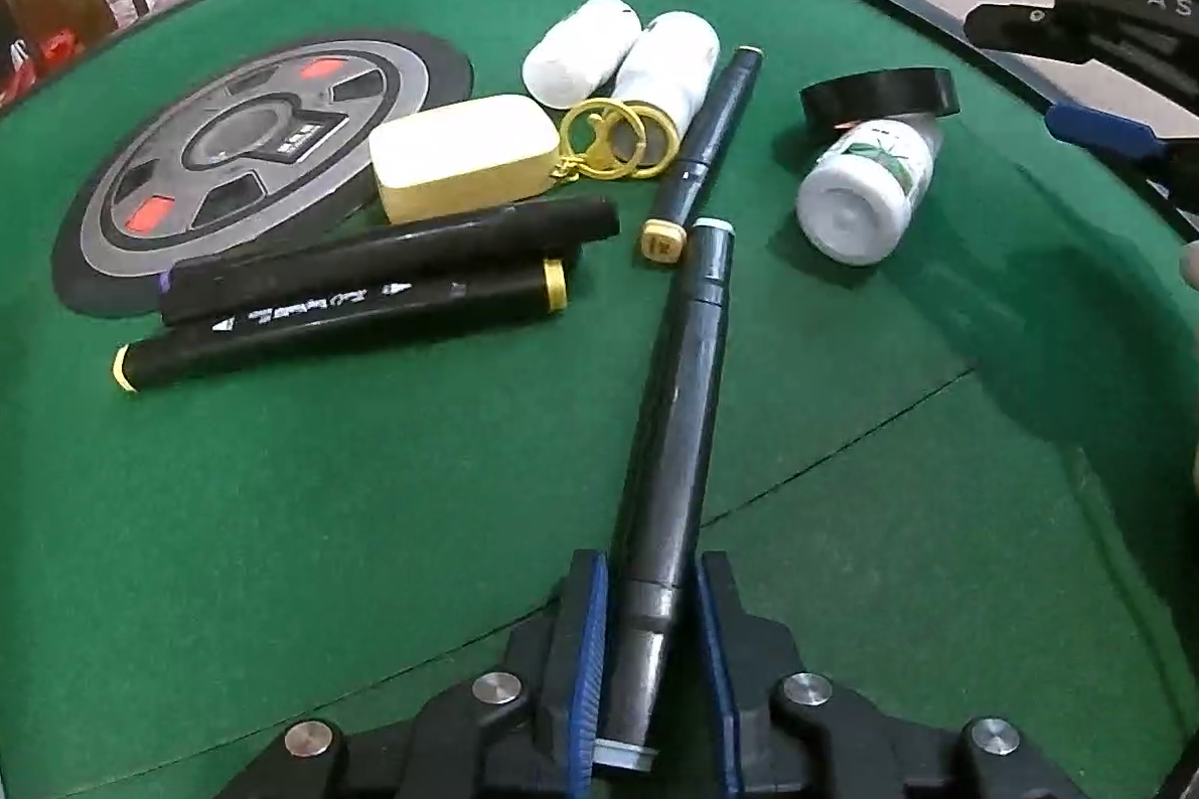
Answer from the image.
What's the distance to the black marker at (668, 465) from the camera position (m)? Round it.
The camera is 0.13 meters from the black marker at (668, 465).
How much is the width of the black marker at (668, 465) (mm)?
My estimate is 16 millimeters.
